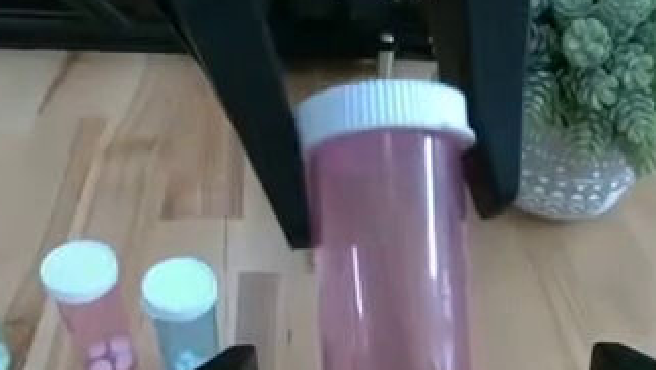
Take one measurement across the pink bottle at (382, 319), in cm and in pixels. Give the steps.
Real size ≈ 2.5 cm
Endpoints: (318, 326), (466, 312)
Apparent size = √((466 − 318)² + (326 − 312)²) = 149 px
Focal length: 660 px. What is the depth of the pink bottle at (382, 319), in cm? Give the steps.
Depth = focal length × real size / apparent size = 660 × 2.5 / 149 = 11.1 cm
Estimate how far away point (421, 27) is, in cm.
49.1
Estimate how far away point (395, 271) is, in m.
0.10
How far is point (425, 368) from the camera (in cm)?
10.4
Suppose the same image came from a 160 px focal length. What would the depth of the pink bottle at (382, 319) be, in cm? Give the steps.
Depth = focal length × real size / apparent size = 160 × 2.5 / 149 = 2.7 cm
